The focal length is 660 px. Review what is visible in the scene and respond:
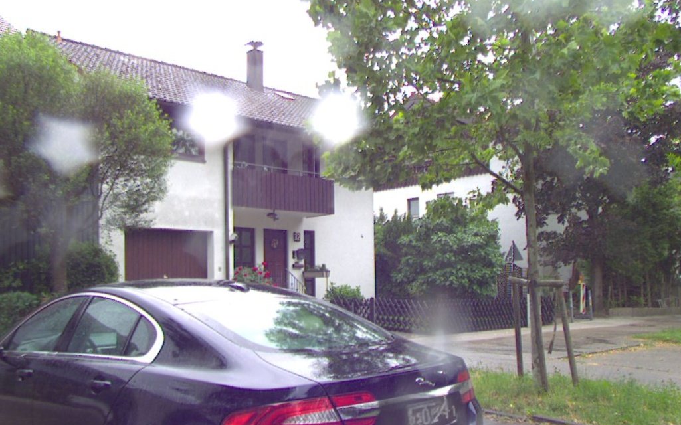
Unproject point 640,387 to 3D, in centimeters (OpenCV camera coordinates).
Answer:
(360, 204, 804)

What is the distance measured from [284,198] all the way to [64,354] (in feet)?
46.9

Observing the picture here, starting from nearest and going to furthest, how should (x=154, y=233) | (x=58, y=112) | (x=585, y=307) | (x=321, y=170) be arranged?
1. (x=321, y=170)
2. (x=58, y=112)
3. (x=154, y=233)
4. (x=585, y=307)

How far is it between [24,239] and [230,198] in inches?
213

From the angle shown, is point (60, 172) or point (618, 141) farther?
point (618, 141)

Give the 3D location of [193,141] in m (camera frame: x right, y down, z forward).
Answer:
(-4.20, -1.92, 18.62)

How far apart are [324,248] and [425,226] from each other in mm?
3279

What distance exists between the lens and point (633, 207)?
26.7 metres

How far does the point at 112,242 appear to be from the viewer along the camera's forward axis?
49.4 ft

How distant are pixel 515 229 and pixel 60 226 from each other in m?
22.5

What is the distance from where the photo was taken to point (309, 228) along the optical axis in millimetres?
21022

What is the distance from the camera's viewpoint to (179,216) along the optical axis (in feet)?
53.5

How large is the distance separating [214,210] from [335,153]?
31.6 ft

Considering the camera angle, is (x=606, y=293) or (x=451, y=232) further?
(x=606, y=293)

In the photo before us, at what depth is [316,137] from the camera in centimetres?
892

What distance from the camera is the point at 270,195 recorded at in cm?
1824

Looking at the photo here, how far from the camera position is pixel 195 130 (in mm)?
17054

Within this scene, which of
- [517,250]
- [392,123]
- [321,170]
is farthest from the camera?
[517,250]

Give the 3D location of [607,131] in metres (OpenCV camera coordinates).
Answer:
(8.28, -2.40, 21.43)

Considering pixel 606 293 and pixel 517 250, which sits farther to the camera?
pixel 517 250

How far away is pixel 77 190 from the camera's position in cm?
1233

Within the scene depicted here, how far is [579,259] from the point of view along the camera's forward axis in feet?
92.1

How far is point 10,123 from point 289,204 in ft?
29.9
